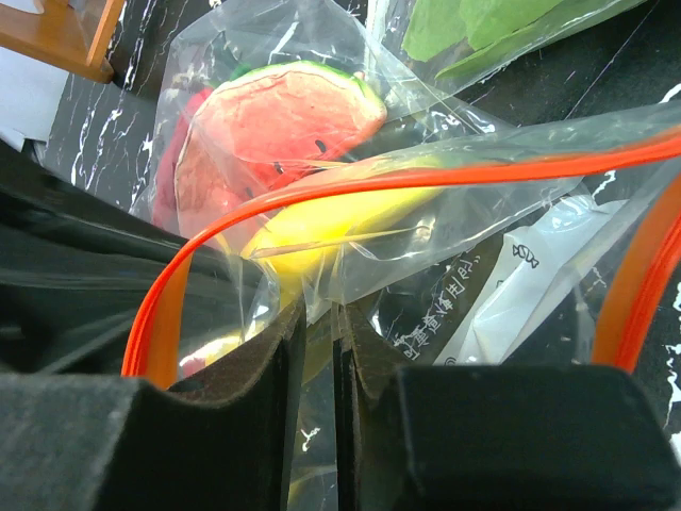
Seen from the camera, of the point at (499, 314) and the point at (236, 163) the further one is the point at (236, 163).
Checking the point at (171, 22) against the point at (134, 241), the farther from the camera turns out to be the point at (171, 22).
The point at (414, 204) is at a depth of 0.160 m.
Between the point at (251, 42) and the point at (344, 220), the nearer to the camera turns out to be the point at (344, 220).
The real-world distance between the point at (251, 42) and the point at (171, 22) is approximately 0.118 m.
